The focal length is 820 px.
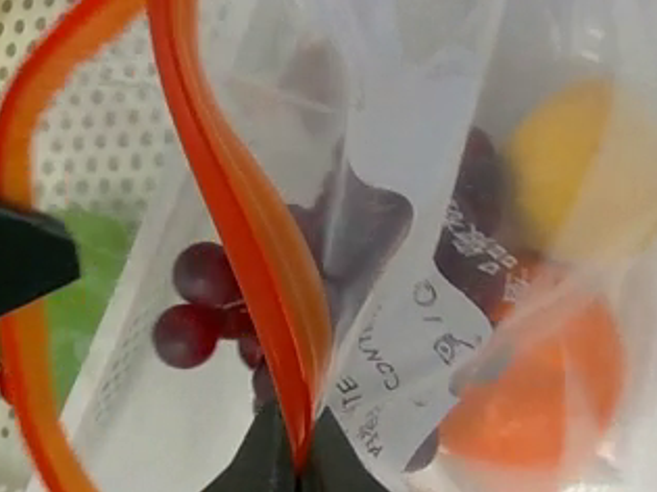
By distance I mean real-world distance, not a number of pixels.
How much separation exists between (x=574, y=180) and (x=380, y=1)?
0.357ft

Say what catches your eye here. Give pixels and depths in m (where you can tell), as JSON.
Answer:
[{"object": "zipper", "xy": [226, 169]}, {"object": "yellow fruit", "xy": [587, 163], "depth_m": 0.314}, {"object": "orange fruit", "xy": [539, 401], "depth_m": 0.290}]

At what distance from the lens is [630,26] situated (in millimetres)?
325

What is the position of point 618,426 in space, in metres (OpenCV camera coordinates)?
(0.119, 0.074, 0.334)

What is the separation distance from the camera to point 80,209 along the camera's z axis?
1.295 ft

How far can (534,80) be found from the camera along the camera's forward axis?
33.3cm

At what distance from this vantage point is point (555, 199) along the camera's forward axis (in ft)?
1.023

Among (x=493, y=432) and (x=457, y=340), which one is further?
(x=493, y=432)

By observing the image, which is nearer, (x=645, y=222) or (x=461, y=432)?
(x=461, y=432)

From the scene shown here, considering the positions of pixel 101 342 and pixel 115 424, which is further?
pixel 115 424

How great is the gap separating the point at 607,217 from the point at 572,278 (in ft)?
0.090

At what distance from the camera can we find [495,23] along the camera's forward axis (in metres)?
0.334

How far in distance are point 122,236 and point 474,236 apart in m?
0.169

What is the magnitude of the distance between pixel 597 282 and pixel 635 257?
21 millimetres

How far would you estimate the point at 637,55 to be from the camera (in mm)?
325

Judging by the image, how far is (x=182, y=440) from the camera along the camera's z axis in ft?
1.285

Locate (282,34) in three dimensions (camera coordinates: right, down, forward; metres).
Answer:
(-0.019, -0.088, 0.349)

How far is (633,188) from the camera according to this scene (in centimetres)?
31.6
